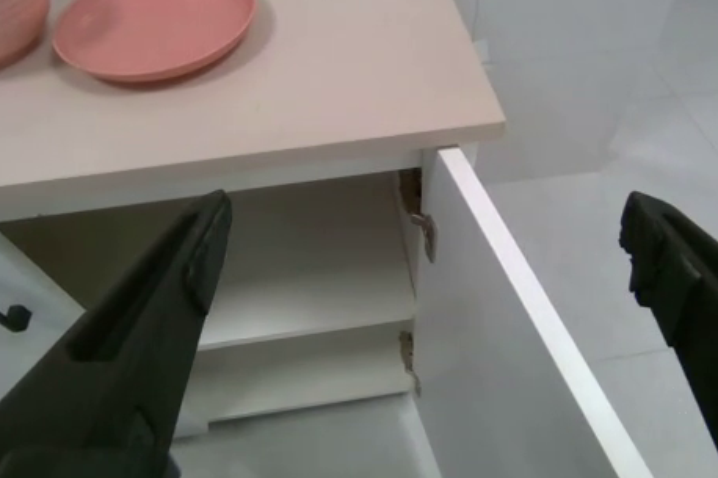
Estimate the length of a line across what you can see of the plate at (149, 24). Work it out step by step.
Actual span ≈ 16.4 cm
Edges: (54, 40), (254, 7)
Apparent span = √((254 − 54)² + (40 − 7)²) = 203 px
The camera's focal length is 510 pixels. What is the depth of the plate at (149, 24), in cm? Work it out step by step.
Distance from the camera = focal length × actual span / apparent span = 510 × 16.4 / 203 = 41.2 cm
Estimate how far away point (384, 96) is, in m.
0.385
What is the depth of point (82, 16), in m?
0.448
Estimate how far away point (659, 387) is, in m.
0.996
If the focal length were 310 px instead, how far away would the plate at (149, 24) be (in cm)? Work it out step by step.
Distance from the camera = focal length × actual span / apparent span = 310 × 16.4 / 203 = 25.0 cm
